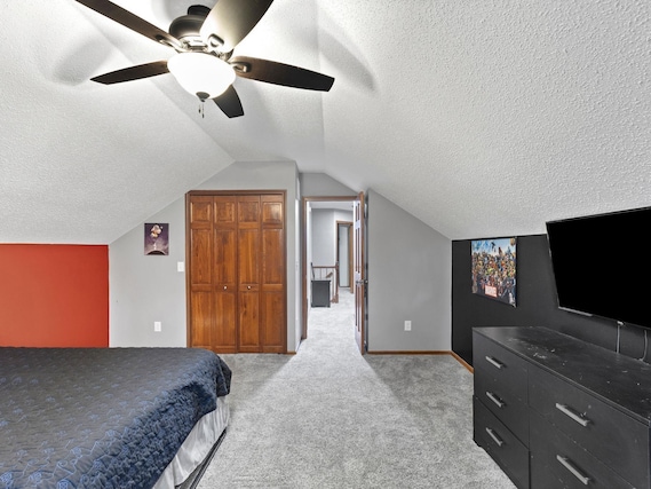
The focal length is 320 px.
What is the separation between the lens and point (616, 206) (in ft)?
5.13

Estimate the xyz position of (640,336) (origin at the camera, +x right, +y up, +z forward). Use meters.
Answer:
(1.58, -0.46, 1.65)

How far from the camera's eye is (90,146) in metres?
2.44

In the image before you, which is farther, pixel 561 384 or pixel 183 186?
pixel 183 186

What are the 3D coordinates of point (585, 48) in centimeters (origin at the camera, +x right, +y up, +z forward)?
(82, 62, 103)

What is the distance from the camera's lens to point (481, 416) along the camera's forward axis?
85.6 inches

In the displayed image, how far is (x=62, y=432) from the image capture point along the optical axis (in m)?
1.26

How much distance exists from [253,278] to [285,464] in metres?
2.35

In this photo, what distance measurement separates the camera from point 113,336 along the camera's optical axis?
13.4 ft

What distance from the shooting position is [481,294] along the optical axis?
3346 mm

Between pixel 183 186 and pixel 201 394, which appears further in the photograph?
pixel 183 186

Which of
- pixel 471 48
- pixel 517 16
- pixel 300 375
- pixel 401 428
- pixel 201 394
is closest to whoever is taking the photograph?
pixel 517 16

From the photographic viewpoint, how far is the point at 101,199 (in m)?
3.16

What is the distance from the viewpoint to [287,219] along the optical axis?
13.4 ft

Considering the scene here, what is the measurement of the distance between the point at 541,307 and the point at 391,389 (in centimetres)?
149

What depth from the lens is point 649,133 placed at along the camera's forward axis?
1128 mm

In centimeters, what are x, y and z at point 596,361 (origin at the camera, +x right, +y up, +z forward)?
(134, -58, 162)

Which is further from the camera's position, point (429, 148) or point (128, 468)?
point (429, 148)

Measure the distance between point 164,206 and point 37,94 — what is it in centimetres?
229

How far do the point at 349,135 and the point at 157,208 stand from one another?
2687 millimetres

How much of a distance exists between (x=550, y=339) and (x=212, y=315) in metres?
3.51

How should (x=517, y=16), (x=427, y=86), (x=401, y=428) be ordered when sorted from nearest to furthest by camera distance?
(x=517, y=16), (x=427, y=86), (x=401, y=428)

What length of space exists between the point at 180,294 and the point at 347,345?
7.60 ft
